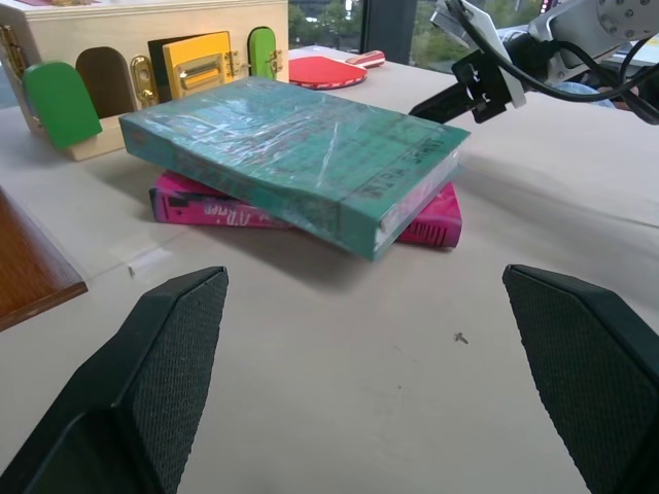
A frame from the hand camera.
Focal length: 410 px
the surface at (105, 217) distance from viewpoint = 11.9 in
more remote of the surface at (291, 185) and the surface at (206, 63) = the surface at (206, 63)
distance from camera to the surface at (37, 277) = 9.5 in
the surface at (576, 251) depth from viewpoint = 11.6 in
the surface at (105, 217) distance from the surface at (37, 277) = 2.9 in
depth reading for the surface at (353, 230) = 9.3 in
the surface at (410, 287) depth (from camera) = 9.9 in
